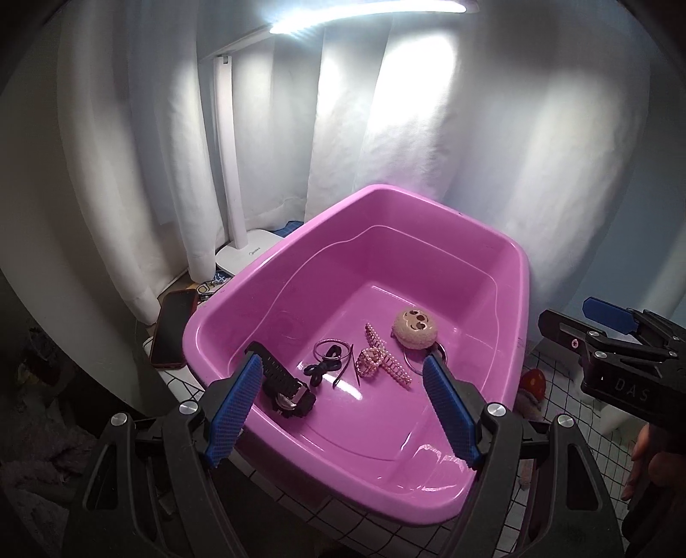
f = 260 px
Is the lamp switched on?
Yes, the lamp is lit.

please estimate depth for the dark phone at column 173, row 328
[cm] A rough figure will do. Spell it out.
thirty-eight centimetres

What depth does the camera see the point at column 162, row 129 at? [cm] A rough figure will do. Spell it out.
twenty-five centimetres

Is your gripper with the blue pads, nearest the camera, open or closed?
It is open.

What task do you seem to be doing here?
I seem to be picking up or sorting small accessories in a tub.

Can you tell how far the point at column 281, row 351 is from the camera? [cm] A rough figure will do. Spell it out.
thirty-two centimetres

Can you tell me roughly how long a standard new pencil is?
A standard new pencil is about 19 centimetres long.

